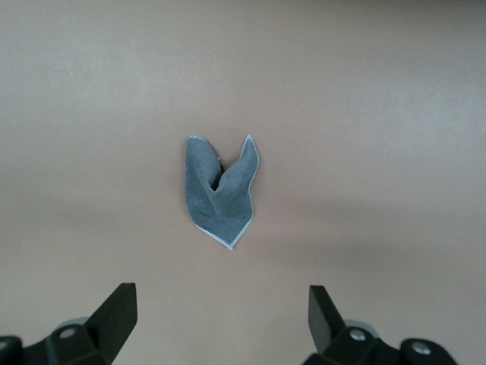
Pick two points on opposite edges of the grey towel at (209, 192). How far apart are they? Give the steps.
Actual size: about 11.7 cm
Edge pixels: (185, 192), (249, 192)
Apparent size = 249 - 185 = 64 px
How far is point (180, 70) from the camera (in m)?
0.519
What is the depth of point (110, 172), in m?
0.552
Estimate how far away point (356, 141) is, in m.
0.544
